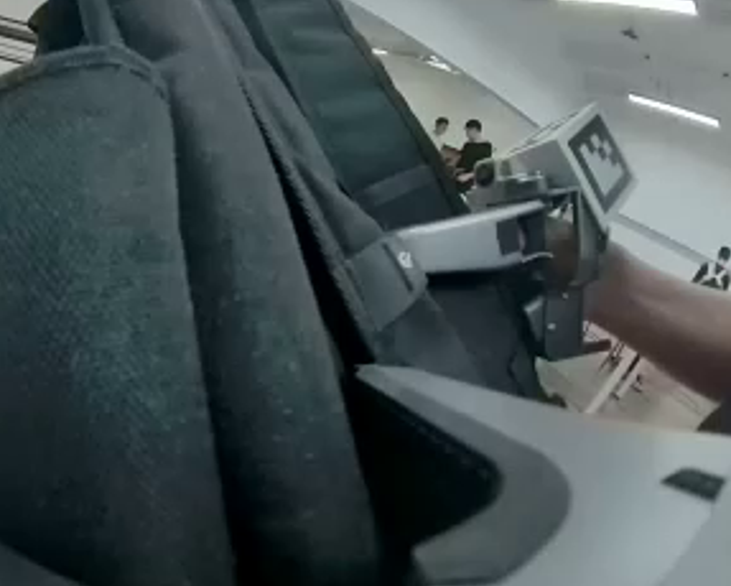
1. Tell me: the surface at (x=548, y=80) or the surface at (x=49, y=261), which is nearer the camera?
The surface at (x=49, y=261).
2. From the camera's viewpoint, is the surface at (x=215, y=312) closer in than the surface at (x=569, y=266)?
Yes.
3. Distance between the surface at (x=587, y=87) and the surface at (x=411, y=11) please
3.92 m.
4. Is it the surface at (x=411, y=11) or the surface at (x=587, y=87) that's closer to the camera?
The surface at (x=411, y=11).
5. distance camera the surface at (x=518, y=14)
3.99 m.
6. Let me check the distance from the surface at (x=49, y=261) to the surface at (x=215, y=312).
0.04 m.
